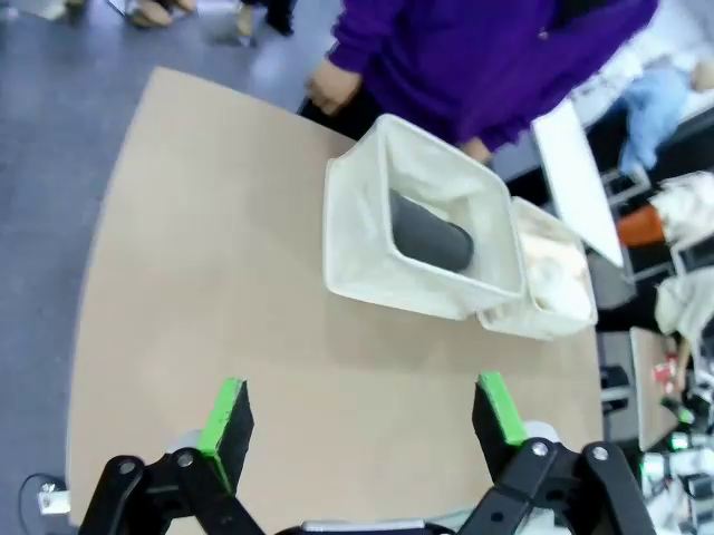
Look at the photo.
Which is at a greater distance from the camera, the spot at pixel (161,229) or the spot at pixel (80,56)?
the spot at pixel (80,56)
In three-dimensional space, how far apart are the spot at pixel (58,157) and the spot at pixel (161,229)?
1144 millimeters
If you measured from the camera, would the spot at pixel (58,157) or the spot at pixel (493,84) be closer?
the spot at pixel (493,84)
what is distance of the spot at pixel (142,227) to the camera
417 millimeters
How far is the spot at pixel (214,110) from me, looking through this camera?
521 millimeters
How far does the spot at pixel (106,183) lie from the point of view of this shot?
1222 millimeters
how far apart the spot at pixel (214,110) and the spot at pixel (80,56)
1379 millimeters
